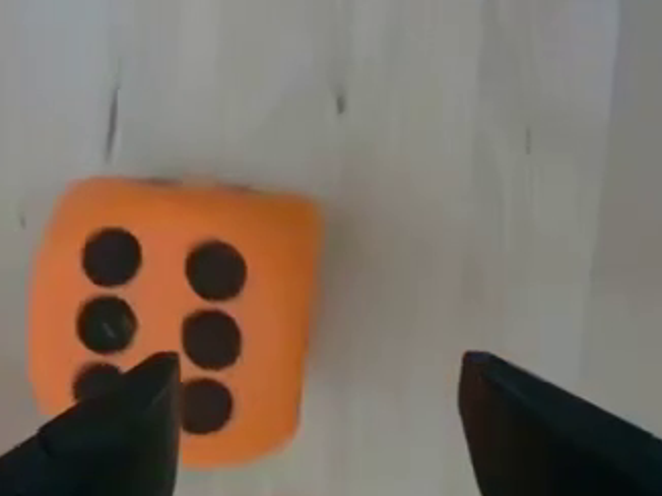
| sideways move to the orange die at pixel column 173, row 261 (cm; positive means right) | -3.3 |
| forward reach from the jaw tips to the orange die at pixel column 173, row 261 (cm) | 7.7 |
